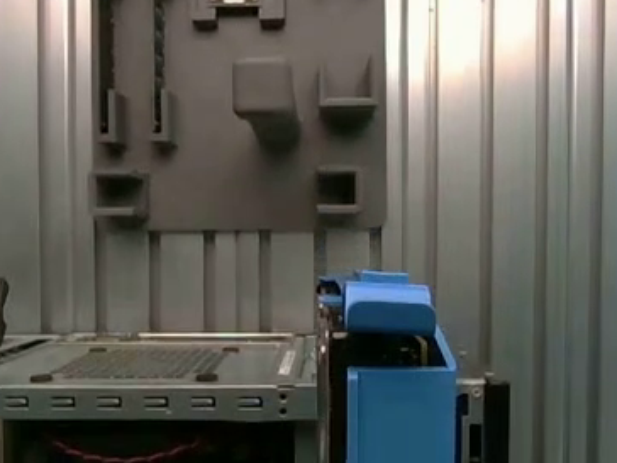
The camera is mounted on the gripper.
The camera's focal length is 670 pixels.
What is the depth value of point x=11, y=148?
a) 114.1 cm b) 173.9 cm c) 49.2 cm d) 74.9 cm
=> c
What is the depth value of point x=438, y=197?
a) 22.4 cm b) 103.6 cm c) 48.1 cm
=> c
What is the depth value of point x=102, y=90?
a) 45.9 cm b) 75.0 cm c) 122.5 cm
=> a
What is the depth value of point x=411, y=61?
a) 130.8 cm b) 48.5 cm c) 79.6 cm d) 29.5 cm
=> b
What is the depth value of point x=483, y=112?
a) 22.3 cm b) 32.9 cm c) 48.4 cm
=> c
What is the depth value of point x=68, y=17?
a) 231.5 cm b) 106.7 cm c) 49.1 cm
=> c
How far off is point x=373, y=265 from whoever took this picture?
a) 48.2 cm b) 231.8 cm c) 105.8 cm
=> a
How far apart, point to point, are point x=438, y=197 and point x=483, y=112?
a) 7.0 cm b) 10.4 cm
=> a
